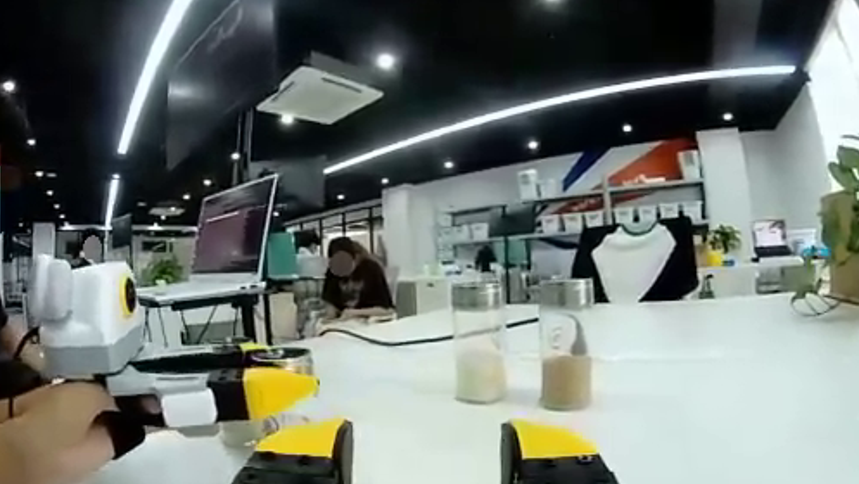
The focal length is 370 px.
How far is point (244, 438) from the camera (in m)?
0.251
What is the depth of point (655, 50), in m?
2.752
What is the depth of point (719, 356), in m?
0.352
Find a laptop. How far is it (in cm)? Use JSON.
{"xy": [232, 234], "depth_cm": 79.5}
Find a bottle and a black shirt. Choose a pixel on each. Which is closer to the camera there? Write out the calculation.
Bottle: pixel (477, 301), depth ~ 34.8 cm
Black shirt: pixel (363, 289), depth ~ 234.6 cm
Depths: 34.8 < 234.6
Answer: bottle
